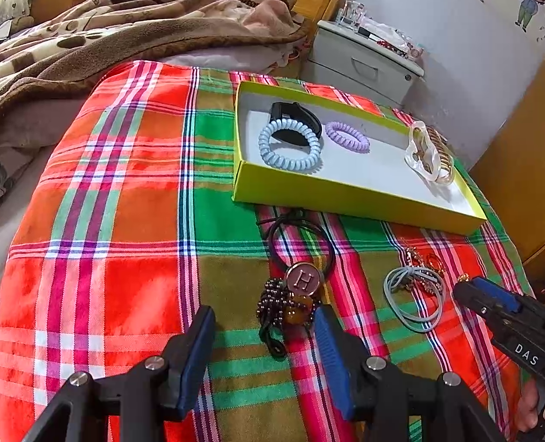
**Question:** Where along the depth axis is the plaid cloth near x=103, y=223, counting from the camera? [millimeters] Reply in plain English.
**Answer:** I'd say 140 mm.

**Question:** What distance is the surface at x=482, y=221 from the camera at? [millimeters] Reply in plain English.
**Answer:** The surface at x=482, y=221 sits about 231 mm away.

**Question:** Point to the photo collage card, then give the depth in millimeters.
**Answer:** I can't answer that: there isn't a photo collage card in the photo.

